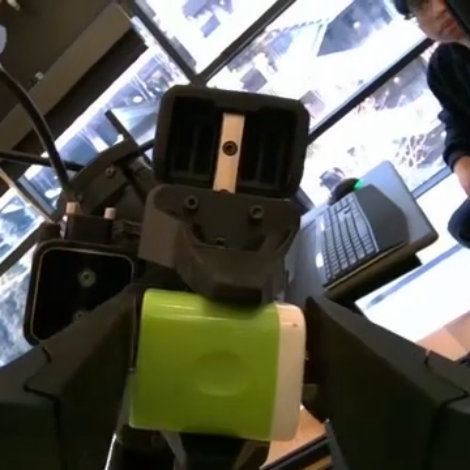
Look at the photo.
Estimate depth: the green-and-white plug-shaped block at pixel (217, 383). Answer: 0.093 metres.
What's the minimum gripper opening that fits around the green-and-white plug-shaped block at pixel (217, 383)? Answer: 0.037 metres.
